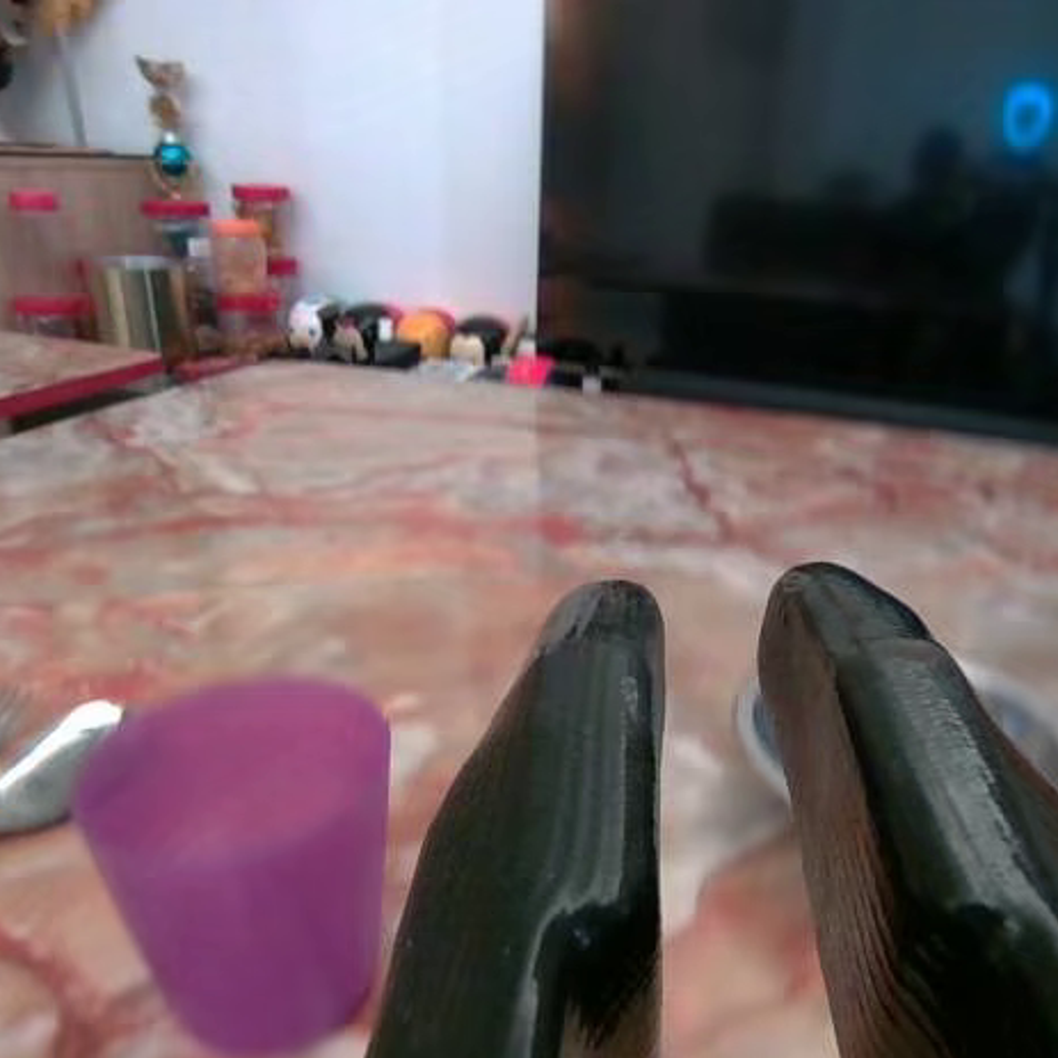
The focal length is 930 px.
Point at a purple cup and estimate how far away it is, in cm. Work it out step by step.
Position in the image: (241, 855)
Edge pixels: (99, 868), (382, 868)
Size in the image = 382 - 99 = 283 px
Real size ≈ 6.7 cm
Distance = focal length × real size / size in the image = 930 × 6.7 / 283 = 22.0 cm
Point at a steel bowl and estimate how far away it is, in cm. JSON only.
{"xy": [1038, 730], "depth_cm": 35.1}
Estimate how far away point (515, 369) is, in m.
1.394
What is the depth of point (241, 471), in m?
0.675
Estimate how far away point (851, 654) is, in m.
0.077
